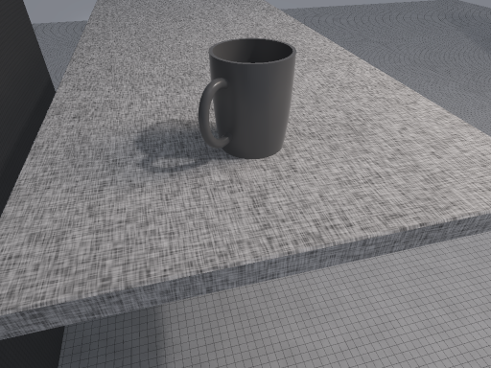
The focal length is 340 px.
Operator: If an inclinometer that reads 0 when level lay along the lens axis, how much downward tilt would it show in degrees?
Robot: 38 deg
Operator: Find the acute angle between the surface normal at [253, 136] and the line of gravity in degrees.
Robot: 85 deg
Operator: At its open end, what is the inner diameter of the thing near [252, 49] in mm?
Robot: 78 mm
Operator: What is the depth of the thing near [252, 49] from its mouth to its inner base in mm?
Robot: 98 mm
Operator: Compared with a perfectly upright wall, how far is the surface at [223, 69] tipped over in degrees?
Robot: 0 deg
